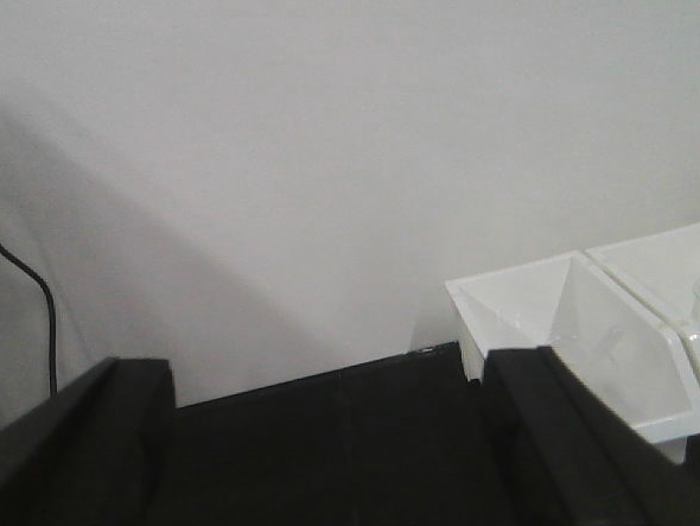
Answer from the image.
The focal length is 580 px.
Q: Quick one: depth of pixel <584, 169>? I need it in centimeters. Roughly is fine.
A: 69 centimeters.
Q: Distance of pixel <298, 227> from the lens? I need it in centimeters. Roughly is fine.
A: 69 centimeters.
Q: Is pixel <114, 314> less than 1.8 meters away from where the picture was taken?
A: Yes.
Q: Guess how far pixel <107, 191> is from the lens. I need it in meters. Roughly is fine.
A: 0.66 meters.
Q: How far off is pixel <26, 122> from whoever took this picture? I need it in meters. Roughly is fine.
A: 0.62 meters.
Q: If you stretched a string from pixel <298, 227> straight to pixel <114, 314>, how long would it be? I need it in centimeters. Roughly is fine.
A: 25 centimeters.
